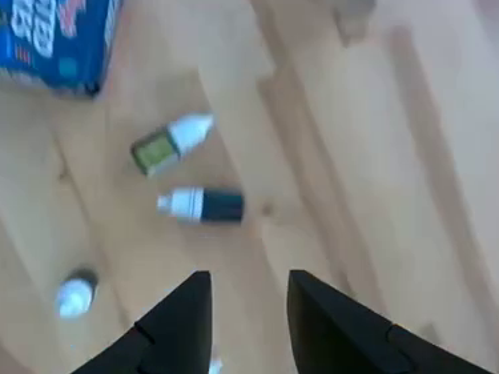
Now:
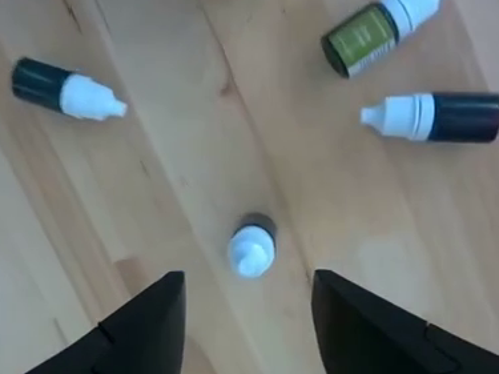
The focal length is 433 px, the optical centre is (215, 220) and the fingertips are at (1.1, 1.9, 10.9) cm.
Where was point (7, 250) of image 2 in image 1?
out of view
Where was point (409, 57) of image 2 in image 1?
[189, 165]
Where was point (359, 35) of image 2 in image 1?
[153, 149]
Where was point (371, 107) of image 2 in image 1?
[164, 196]
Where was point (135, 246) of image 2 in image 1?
out of view
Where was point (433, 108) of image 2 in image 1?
[202, 199]
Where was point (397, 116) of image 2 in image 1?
[179, 203]
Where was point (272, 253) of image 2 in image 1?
[90, 299]
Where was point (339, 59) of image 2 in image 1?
[141, 163]
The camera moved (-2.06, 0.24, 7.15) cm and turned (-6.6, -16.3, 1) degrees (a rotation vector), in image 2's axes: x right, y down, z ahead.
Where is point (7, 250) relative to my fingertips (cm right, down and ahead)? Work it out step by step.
Match in image 1: out of view, so can't triangulate
Depth ~ 21.9 cm
Right of the camera = (x - centre x) * depth / focal length = (7 - 215) * 21.9 / 433 = -10.5 cm
Down from the camera = (y - centre y) * depth / focal length = (250 - 220) * 21.9 / 433 = 1.5 cm
From the fingertips = (right, down, depth) - fingertips = (-10.5, 1.5, 21.9) - (1.1, 1.9, 10.9) = (-11.6, -0.4, 11.0) cm
If I closed now, would that point be between the fingertips? no
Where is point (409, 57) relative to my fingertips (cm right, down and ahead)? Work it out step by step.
Match in image 1: (189, 165)
Lens distortion: small
With the camera's turn undone = (189, 165) rotated by (6.6, 16.3, -1) degrees = (313, 110)
Parallax in x = 313 - 409 = -96 px
Pixels from centre = 313 - 215 = 98 px
Depth = (focal length * move right - pixels from centre * move ahead) / parallax = (433 * (-2.06) - 98 * 7.15) / (-96) = (-891.98 - 700.7) / (-96) = -1592.68 / (-96) = 16.6 cm
Right of the camera = (x - centre x) * depth / focal length = (409 - 215) * 16.6 / 433 = 7.4 cm
Down from the camera = (y - centre y) * depth / focal length = (57 - 220) * 16.6 / 433 = -6.2 cm
From the fingertips = (right, down, depth) - fingertips = (7.4, -6.2, 16.6) - (1.1, 1.9, 10.9) = (6.3, -8.1, 5.7) cm
If I closed now, would that point be between the fingertips? no
